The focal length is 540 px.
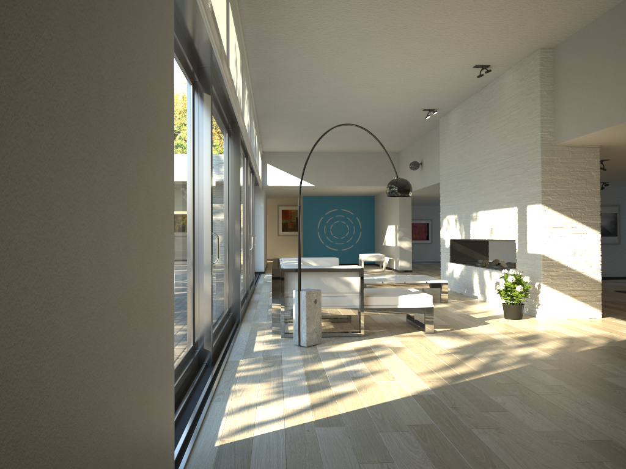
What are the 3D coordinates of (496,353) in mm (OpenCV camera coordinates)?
(1464, 1006, 4334)

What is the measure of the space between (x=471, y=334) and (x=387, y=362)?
1443 millimetres

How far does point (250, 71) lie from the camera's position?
6.91 metres

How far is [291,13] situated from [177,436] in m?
3.96

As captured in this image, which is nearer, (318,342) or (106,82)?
(106,82)

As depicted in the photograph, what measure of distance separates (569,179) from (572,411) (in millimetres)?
3852

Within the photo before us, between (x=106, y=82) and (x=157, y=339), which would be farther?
(x=157, y=339)

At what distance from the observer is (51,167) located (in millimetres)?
943

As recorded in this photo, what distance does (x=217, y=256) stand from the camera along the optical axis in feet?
13.3

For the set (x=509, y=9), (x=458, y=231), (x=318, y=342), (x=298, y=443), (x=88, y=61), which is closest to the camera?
(x=88, y=61)

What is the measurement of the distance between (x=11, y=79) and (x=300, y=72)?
6.43m

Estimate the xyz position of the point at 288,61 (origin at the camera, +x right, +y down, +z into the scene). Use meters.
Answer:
(-0.30, -2.00, 6.55)

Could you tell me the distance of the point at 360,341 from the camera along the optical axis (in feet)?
15.9

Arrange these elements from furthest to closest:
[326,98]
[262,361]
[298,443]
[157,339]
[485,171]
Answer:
[326,98] > [485,171] > [262,361] > [298,443] > [157,339]

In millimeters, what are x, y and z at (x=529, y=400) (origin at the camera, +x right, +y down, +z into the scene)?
(1239, 989, 3098)

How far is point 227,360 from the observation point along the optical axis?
4.11 metres

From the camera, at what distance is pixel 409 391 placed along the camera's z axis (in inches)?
129

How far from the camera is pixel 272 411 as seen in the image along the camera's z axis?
292 cm

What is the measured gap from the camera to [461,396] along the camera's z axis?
319 centimetres

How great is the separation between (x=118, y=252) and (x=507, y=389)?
8.98 feet

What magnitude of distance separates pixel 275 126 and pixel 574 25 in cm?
596

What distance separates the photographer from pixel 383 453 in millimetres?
2353

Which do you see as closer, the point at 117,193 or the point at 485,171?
the point at 117,193
